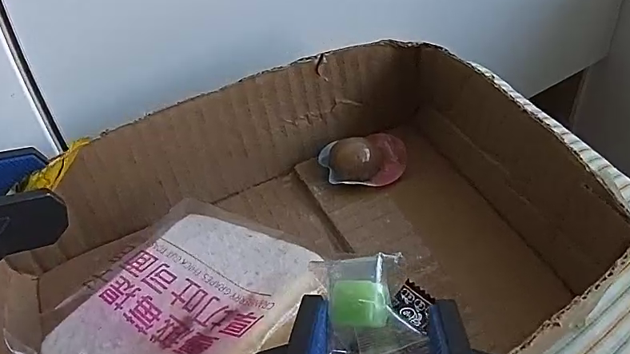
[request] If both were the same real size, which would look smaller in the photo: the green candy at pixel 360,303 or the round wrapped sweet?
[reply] The round wrapped sweet.
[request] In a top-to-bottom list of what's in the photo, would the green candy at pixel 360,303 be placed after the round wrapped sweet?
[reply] Yes.
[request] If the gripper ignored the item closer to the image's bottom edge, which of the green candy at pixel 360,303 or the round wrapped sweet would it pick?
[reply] The round wrapped sweet.
